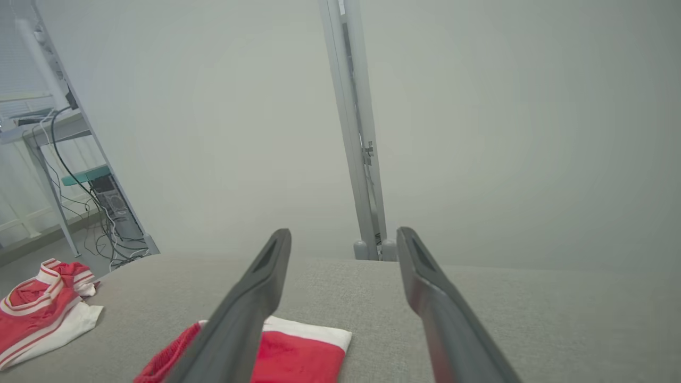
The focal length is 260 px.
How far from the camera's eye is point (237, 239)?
2.997 feet

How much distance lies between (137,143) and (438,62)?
3.157 ft

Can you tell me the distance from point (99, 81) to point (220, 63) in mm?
520

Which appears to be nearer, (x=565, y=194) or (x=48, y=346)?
(x=48, y=346)

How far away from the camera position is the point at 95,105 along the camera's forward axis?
2.892 feet

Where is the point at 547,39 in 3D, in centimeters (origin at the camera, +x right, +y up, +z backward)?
(34.5, 28.6, -41.2)

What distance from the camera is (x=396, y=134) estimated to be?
1.877 feet

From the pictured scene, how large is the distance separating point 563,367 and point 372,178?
0.49 meters

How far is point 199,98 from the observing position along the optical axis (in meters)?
0.71

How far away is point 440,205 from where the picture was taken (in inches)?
23.78

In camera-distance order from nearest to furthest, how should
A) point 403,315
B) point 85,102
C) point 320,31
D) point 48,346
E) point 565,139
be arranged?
point 403,315 < point 48,346 < point 565,139 < point 320,31 < point 85,102

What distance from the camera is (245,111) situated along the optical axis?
67.4cm

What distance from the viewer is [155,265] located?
1.784ft

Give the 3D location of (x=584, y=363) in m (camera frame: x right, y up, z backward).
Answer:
(0.206, -0.126, -0.208)

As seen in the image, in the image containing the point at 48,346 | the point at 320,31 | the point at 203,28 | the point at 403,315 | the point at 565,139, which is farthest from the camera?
the point at 203,28

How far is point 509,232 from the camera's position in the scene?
57.3 centimetres

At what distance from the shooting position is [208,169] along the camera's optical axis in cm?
81.4

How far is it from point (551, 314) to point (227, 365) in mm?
327

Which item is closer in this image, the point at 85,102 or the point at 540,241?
the point at 540,241

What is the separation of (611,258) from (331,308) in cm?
60.4

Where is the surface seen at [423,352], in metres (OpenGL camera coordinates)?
(0.079, -0.131, -0.243)

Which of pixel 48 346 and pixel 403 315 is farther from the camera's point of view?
pixel 48 346

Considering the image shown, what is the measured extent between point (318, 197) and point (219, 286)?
1.196 feet
